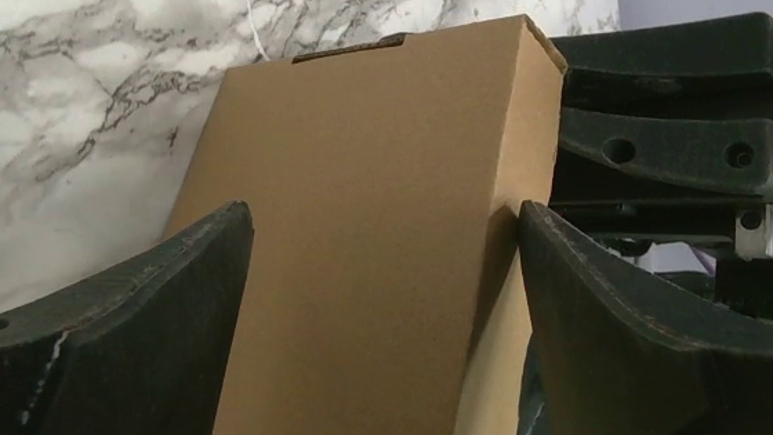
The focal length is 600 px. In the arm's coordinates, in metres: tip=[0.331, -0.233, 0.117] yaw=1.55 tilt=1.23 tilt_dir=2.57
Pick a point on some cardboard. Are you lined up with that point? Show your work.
Cardboard: pixel (378, 144)
Going straight down, the gripper lands at: (142, 202)
Gap right in the image ≈ 0.015 m
Gap up in the image ≈ 0.018 m
Image right, in the arm's axes = (cos(yaw), sin(yaw)) = (cos(1.55), sin(1.55)) = (0.021, 1.000)
Image up, in the arm's axes = (-sin(yaw), cos(yaw)) = (-1.000, 0.021)
Move = gap right × image right + gap up × image up = 0.015 × (0.021, 1.000) + 0.018 × (-1.000, 0.021) = (-0.018, 0.015) m
New position = tip + move = (0.331, -0.233) + (-0.018, 0.015) = (0.313, -0.218) m
Length of the move = √((-0.018)² + 0.015²) = 0.023 m
Lined up (within 0.02 m)? 0.023 ≥ 0.02, so no
